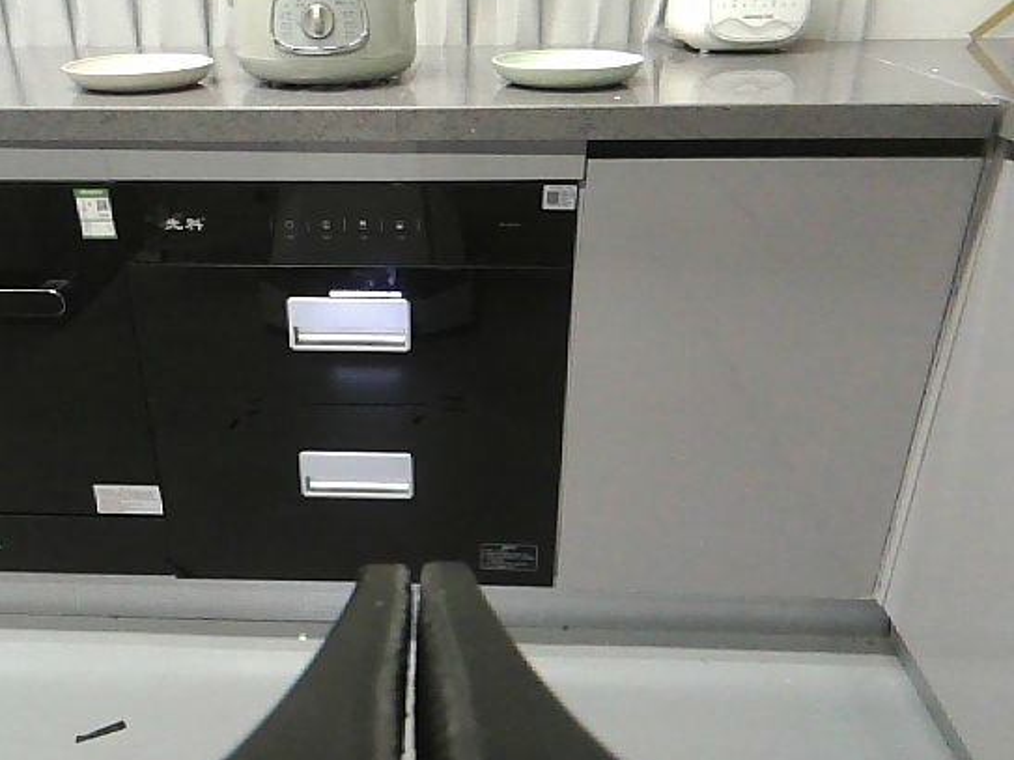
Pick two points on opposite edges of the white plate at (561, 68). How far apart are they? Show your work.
Real span: about 17.7 cm
Edge pixels: (495, 68), (637, 68)
Apparent span = 637 - 495 = 142 px
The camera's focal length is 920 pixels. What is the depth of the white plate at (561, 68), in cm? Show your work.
Depth = focal length * real span / apparent span = 920 * 17.7 / 142 = 114.7 cm
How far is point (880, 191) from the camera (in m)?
1.10
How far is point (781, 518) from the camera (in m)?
1.32
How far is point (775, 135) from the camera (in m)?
1.07
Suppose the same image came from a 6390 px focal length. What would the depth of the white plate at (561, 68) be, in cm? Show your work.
Depth = focal length * real span / apparent span = 6390 * 17.7 / 142 = 796.5 cm
